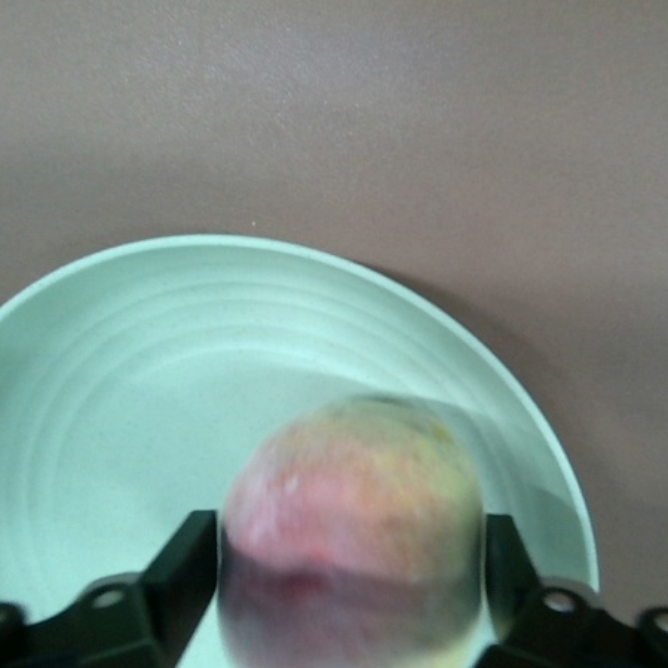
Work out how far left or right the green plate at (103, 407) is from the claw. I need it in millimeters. Probably 88 mm to the left.
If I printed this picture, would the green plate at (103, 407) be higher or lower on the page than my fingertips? The green plate at (103, 407) is higher in the picture.
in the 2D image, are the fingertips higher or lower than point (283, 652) In the 2D image, the fingertips appear higher than point (283, 652).
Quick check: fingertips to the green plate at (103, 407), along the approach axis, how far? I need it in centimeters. Roughly 3.6 cm.
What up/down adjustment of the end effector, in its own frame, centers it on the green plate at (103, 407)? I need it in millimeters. It's 28 mm up in the gripper's frame.
